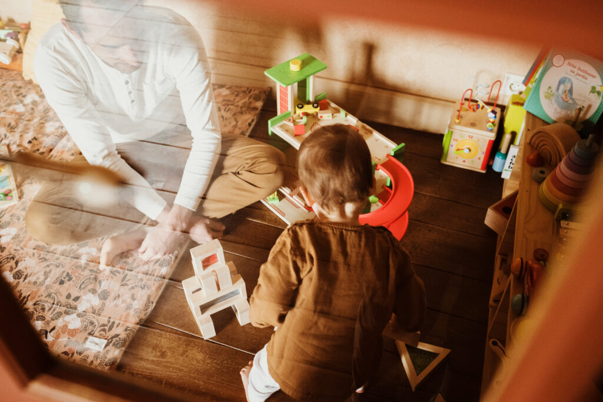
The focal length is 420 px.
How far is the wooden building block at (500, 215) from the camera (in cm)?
137.2
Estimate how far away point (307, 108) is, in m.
1.320
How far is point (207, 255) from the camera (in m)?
1.089
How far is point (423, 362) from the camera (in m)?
1.254
